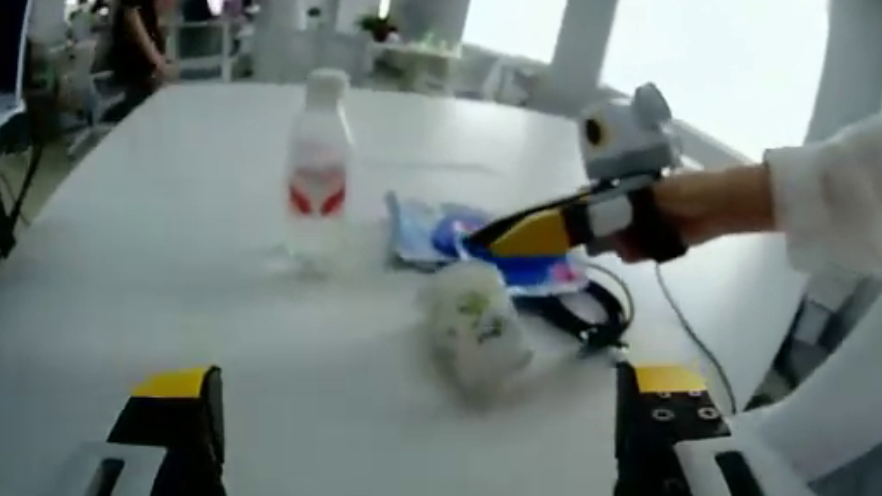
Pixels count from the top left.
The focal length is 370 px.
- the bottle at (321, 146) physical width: 51 millimetres
